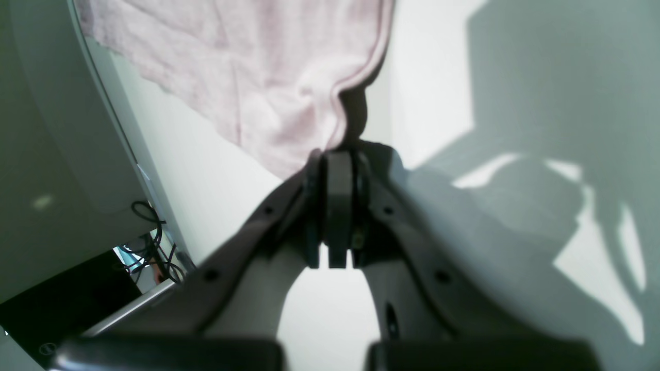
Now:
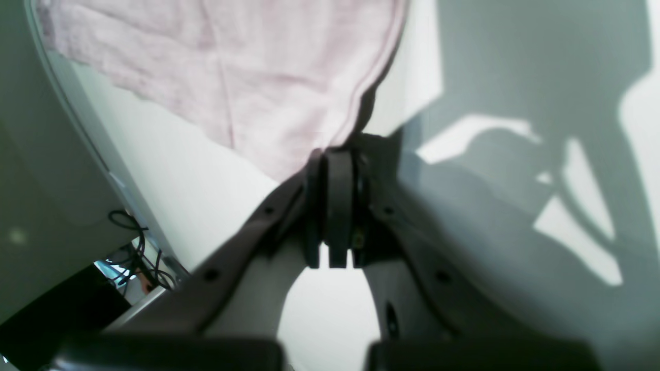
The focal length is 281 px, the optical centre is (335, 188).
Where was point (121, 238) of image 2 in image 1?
[141, 228]
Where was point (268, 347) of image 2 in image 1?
on the gripper
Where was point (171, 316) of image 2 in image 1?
on the gripper
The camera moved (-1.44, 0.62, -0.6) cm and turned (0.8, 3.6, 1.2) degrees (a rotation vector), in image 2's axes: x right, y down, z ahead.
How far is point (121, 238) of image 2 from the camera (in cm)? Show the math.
In image 1: (141, 228)
Lens distortion: small
Corrected for the turn = (141, 228) rotated by (-0.8, -3.6, -1.2) degrees = (114, 238)
Parallax in x = 114 - 121 = -7 px, too small to triangulate
Estimated depth ≈ 67.5 cm
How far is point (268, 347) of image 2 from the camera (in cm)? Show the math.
In image 1: it moves with the camera, so can't triangulate
Estimated depth ≈ 4.0 cm
